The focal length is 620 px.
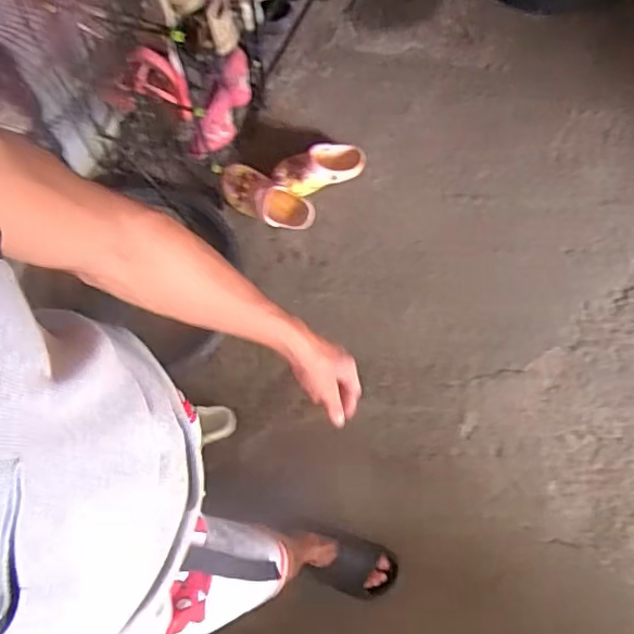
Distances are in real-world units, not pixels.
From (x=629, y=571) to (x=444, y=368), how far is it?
1.939 ft

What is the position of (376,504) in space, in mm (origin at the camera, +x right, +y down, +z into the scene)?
(134, 425, 1393)

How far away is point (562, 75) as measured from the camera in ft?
5.593

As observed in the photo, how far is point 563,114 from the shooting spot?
1674mm

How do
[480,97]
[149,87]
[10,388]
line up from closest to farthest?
[10,388] < [149,87] < [480,97]

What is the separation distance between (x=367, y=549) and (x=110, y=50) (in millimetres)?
1115

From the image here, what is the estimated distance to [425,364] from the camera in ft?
4.824

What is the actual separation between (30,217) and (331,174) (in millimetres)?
1305

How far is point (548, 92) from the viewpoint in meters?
1.694

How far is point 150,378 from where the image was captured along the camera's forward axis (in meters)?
0.539

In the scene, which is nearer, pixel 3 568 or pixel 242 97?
pixel 3 568

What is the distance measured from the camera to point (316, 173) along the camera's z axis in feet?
5.172

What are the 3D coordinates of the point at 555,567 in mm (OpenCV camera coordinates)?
(524, 551, 1345)

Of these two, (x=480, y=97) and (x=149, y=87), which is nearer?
(x=149, y=87)

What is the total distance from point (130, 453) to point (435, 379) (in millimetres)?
1109

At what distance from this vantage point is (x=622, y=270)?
5.061 ft

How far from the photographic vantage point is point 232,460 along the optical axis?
145.0cm

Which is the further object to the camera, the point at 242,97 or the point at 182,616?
the point at 242,97

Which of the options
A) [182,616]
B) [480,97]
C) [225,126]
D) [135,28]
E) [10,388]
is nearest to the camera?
[10,388]

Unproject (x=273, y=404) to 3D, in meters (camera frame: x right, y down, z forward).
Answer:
(-0.103, 0.206, 1.456)

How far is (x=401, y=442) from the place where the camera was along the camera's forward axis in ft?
4.658

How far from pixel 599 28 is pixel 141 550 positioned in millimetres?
1820

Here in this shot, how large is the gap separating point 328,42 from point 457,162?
49.3 centimetres
